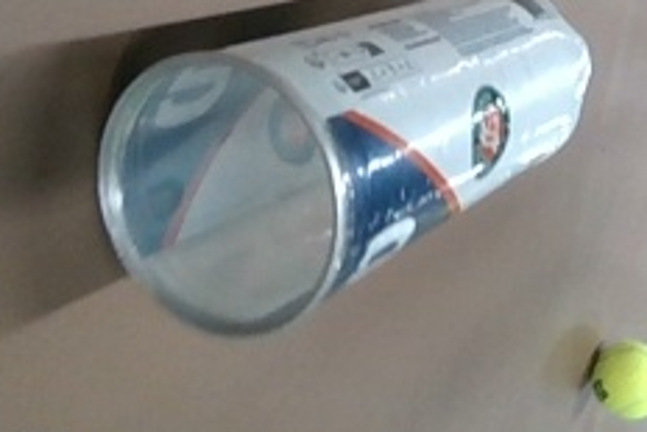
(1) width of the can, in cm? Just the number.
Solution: 6.9
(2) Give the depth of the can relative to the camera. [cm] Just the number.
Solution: 29.5
